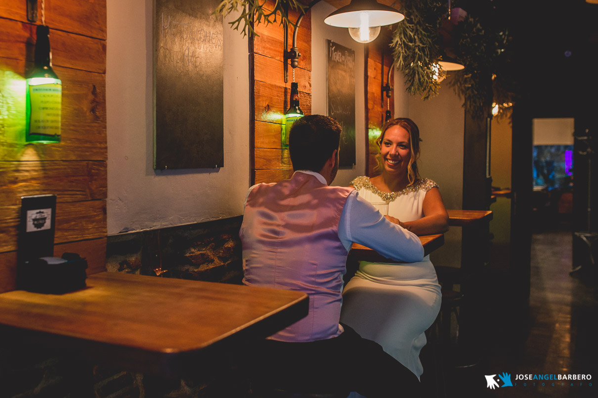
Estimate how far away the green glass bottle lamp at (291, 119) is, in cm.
298.8
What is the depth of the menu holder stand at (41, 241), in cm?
157.6
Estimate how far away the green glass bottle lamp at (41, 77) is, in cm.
157.3
